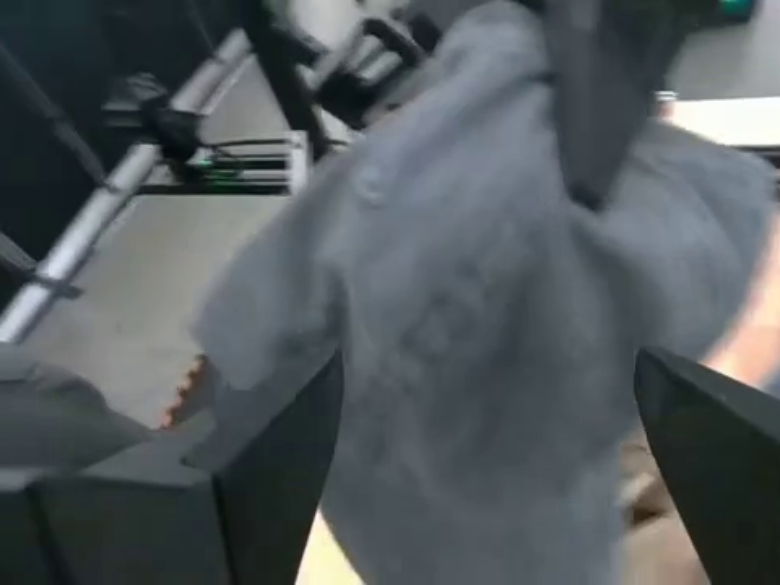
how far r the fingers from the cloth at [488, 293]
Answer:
20 mm.
